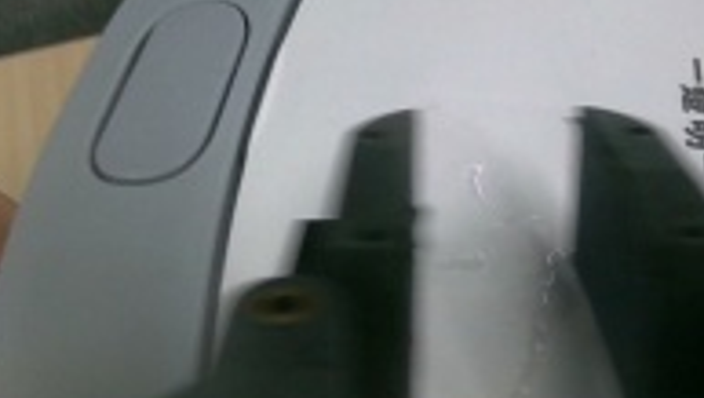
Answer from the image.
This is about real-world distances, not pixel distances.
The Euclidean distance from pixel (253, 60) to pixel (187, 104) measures 1.4cm.
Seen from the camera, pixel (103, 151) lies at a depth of 13.3cm.
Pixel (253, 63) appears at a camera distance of 13.7cm.
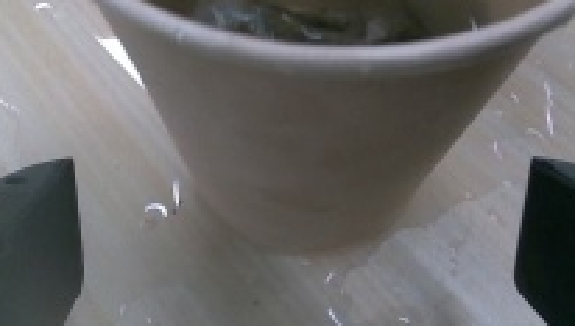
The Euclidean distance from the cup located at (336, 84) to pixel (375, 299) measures 7.9cm.
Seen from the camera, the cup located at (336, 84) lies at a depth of 6.1cm.
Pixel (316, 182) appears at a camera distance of 8.8cm.
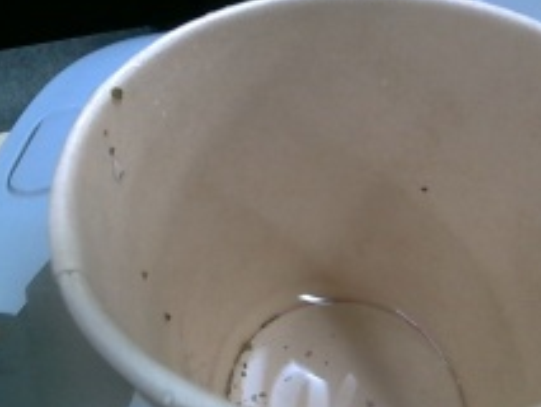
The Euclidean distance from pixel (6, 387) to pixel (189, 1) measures 152.3cm.
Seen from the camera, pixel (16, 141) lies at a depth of 20.1cm.
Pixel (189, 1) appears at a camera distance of 146.3cm.
